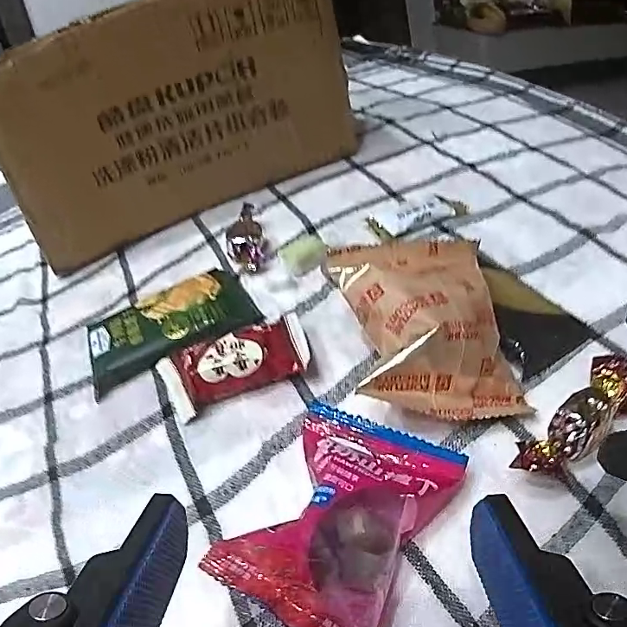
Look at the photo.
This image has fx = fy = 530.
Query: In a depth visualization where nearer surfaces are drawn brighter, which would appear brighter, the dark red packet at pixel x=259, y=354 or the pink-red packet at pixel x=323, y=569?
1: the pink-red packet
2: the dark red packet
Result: 1
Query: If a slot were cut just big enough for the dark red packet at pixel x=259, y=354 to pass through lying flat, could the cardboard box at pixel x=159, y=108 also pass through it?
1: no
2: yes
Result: 1
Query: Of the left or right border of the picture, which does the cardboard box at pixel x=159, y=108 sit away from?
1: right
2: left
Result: 1
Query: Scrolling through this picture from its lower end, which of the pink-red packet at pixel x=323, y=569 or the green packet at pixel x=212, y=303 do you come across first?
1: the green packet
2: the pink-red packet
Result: 2
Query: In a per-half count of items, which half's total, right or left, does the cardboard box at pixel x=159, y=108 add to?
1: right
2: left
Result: 2
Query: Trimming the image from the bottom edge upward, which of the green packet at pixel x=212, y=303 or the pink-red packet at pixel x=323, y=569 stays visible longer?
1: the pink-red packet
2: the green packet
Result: 2
